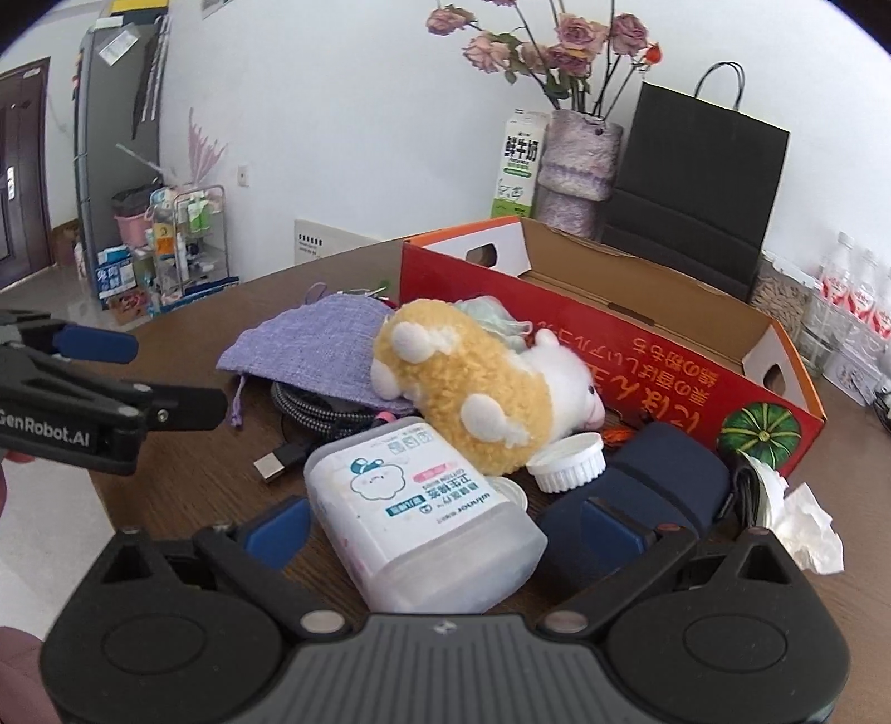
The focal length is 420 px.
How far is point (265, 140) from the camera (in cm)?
114.0
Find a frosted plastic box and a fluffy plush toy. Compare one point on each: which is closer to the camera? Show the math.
Frosted plastic box: at (422, 518), depth ≈ 14.1 cm
Fluffy plush toy: at (474, 383), depth ≈ 18.7 cm
Comparison: 14.1 < 18.7
Answer: frosted plastic box
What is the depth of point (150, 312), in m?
1.723
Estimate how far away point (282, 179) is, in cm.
117.9
